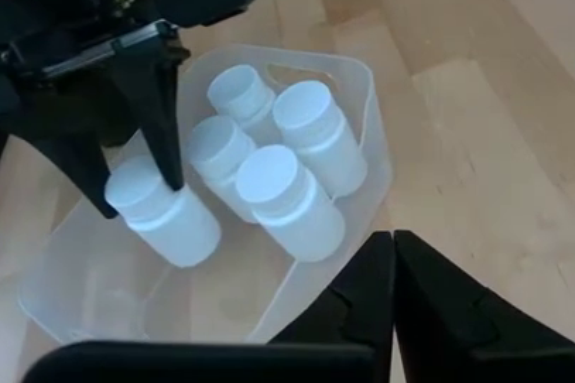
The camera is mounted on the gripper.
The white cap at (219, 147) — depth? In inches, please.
10.4 inches
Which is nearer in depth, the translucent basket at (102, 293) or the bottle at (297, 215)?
the bottle
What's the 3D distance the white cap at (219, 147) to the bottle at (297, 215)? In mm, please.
63 millimeters
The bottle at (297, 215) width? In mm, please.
38 millimeters
